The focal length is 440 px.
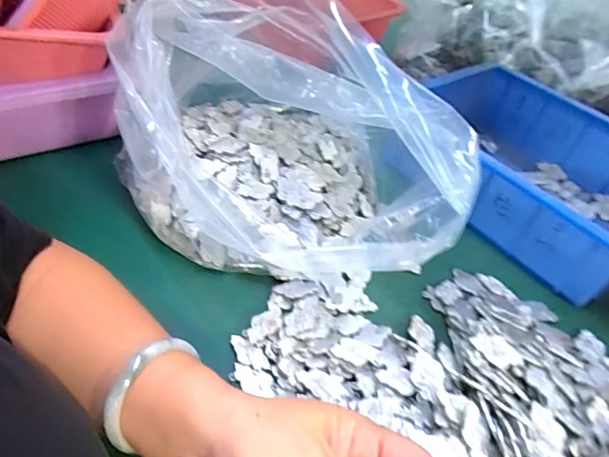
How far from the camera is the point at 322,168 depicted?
1.541ft

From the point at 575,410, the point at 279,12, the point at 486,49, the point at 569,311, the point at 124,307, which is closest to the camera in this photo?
the point at 124,307

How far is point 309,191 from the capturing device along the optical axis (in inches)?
17.31

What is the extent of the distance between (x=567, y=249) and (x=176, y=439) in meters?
0.38

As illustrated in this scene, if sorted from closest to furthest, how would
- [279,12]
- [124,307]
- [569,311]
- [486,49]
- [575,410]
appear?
[124,307] → [575,410] → [279,12] → [569,311] → [486,49]

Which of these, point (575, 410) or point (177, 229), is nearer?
point (575, 410)

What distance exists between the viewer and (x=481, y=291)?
429 millimetres

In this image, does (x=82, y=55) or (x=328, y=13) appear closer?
(x=328, y=13)

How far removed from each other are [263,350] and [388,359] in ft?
0.33

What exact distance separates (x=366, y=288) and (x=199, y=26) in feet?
0.90

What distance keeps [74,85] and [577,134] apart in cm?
56.7

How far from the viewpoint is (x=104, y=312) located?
276 millimetres

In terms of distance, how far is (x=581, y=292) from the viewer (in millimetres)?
435

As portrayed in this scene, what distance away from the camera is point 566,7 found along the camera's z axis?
0.69m

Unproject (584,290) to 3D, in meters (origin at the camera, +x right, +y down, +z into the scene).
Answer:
(0.261, 0.060, 0.433)

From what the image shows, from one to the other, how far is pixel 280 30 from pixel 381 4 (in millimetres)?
398

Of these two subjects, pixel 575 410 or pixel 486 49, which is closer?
pixel 575 410

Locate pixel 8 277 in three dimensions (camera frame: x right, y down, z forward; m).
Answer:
(-0.178, 0.029, 0.253)

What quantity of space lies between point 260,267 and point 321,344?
0.09 meters

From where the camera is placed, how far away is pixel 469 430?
30.1 cm

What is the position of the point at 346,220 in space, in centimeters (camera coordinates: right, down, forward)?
(4.0, -0.7, 44.9)

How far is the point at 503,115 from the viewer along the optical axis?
63.9 cm

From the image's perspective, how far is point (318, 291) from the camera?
1.308 feet
